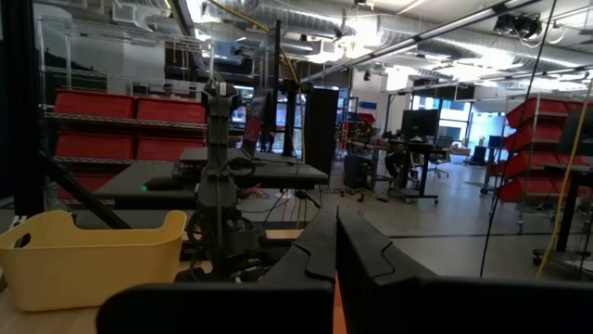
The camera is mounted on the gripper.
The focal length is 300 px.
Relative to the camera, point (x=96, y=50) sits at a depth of 4406 millimeters.
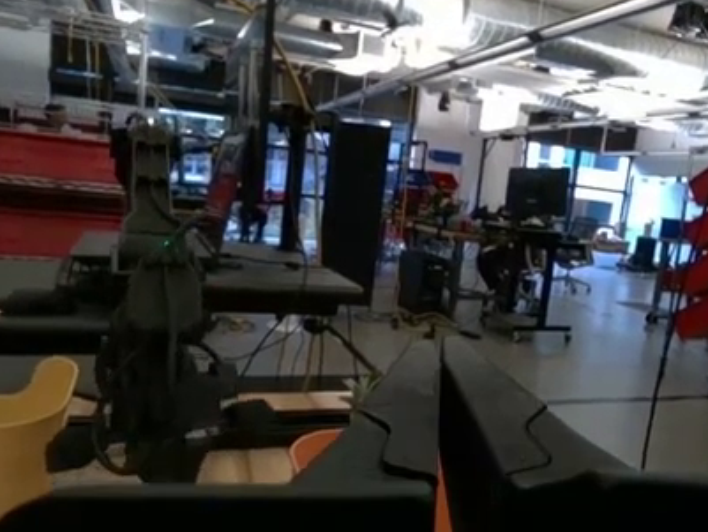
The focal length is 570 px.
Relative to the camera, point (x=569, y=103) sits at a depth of 5761 millimeters.
